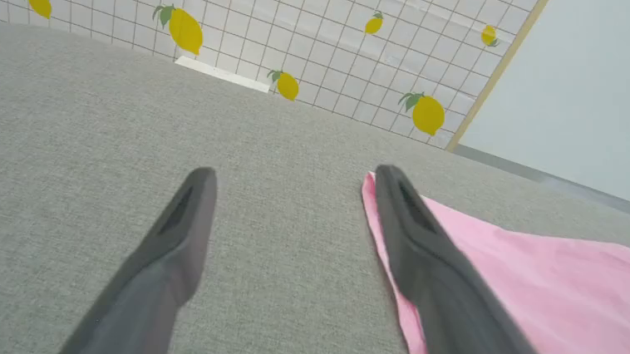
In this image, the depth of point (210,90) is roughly 40.2 centimeters.
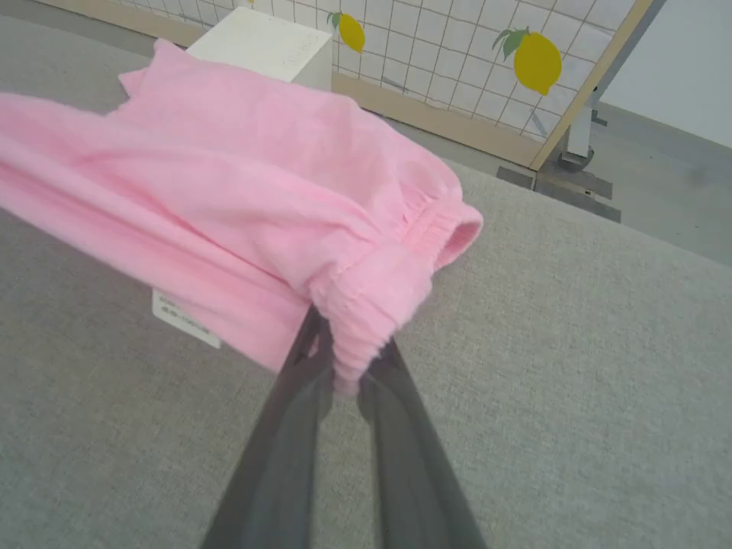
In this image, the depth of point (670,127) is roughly 78.2 centimeters.
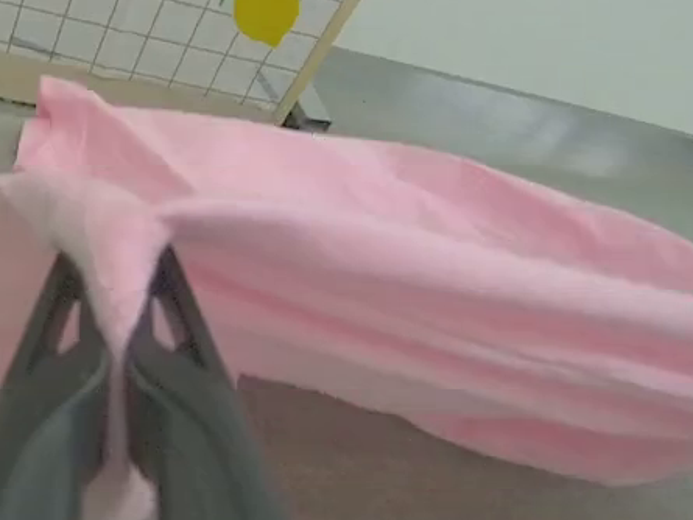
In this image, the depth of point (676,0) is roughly 126.8 centimeters.
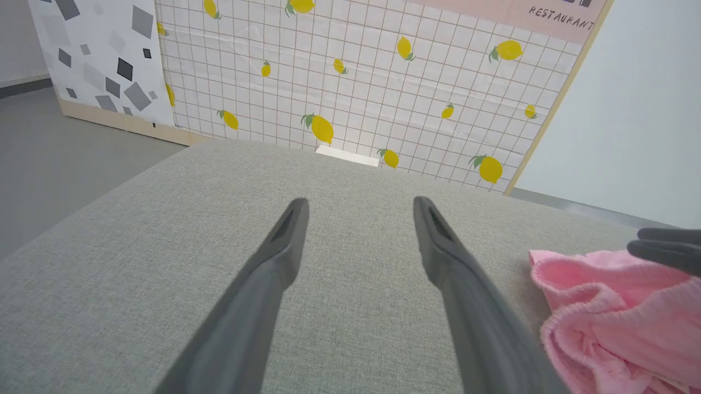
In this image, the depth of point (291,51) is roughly 81.9 centimeters.
